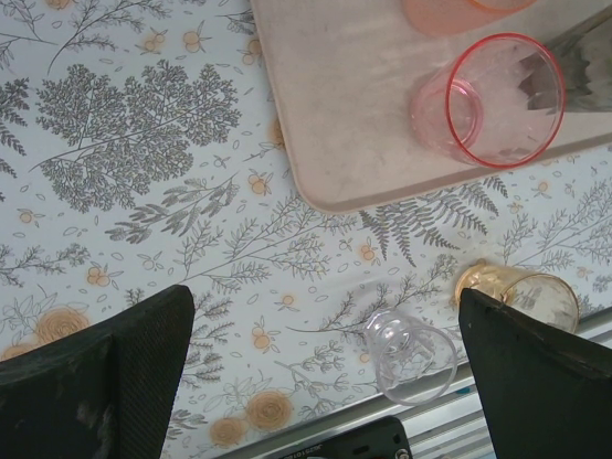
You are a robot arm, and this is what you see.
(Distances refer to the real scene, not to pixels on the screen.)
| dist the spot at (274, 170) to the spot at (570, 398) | 29 centimetres |
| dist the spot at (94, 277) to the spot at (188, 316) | 24 centimetres |
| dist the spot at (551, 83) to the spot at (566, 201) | 15 centimetres |
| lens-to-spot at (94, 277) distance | 34 centimetres |
